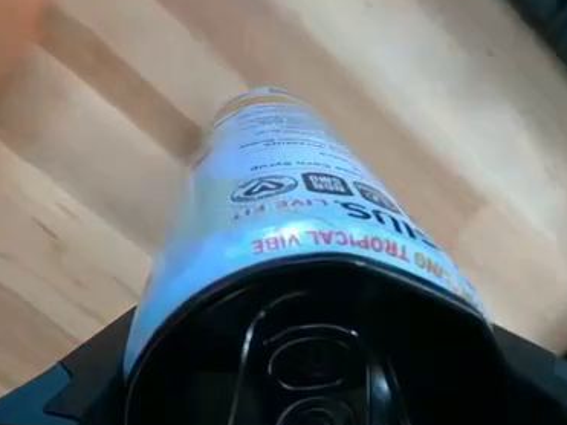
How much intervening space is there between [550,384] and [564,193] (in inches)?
8.43

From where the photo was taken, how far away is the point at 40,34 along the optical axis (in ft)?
0.658

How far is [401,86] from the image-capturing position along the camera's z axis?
22.8 cm

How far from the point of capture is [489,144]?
0.242 metres

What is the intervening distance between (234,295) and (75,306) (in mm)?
196

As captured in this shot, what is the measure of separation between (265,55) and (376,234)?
15.8cm

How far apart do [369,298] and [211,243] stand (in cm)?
2.5

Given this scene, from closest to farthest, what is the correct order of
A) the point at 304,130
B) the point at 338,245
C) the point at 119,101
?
the point at 338,245, the point at 304,130, the point at 119,101

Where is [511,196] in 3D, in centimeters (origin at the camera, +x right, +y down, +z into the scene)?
(11.1, -0.8, 25.1)

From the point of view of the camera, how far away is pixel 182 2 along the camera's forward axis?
205 mm

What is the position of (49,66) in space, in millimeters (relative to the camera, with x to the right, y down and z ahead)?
(-99, -61, 204)

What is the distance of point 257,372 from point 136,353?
0.70 inches

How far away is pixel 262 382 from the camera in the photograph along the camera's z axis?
7.2cm

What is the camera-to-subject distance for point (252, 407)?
7.3cm

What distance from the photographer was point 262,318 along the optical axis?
0.071m

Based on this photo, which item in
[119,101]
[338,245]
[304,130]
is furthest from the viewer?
[119,101]

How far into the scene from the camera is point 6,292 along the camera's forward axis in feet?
0.753

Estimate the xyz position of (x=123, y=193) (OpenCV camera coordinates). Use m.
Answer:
(-0.074, -0.009, 0.224)

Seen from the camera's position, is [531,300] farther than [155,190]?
Yes

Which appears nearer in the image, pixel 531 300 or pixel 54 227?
pixel 54 227

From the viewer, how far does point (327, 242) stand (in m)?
0.071

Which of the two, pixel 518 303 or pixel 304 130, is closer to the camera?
pixel 304 130
